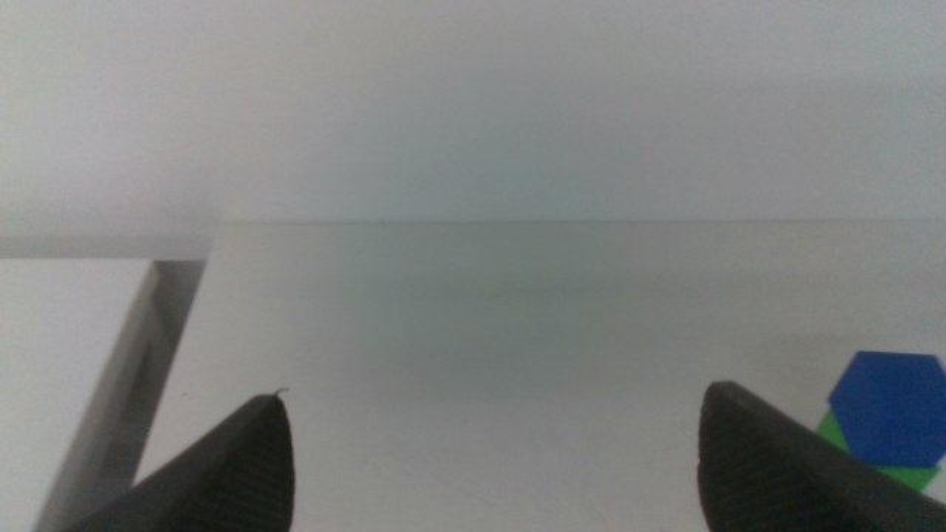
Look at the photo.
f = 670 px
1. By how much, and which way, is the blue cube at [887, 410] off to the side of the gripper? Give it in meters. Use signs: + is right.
0.234
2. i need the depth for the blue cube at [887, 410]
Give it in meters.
0.387
